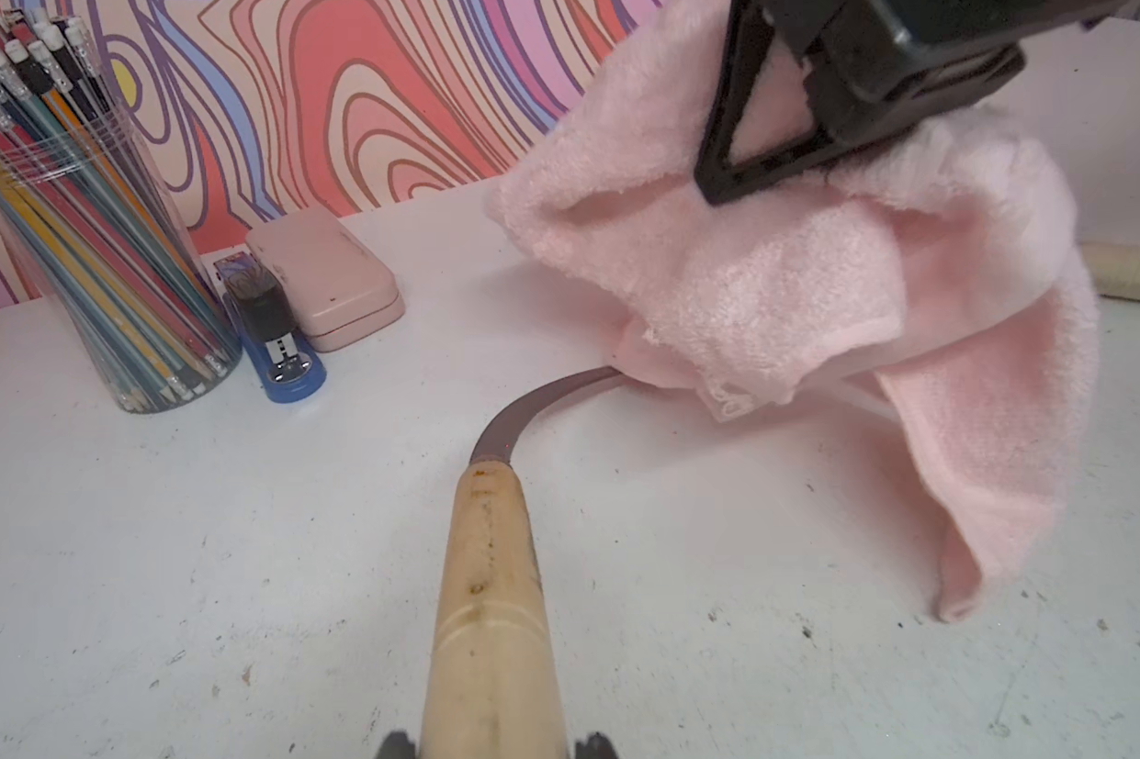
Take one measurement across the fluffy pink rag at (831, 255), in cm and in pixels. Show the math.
Real size ≈ 18.9 cm
Edge pixels: (597, 73), (1076, 446)
Size in pixels = √((1076 - 597)² + (446 - 73)²) = 607 px
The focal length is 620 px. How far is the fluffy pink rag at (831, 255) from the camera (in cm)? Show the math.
Distance = focal length · real size / size in pixels = 620 · 18.9 / 607 = 19.3 cm
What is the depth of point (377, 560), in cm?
27.3
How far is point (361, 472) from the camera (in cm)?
31.4
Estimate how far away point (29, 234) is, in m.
0.313
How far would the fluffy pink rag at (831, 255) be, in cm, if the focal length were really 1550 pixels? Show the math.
Distance = focal length · real size / size in pixels = 1550 · 18.9 / 607 = 48.3 cm
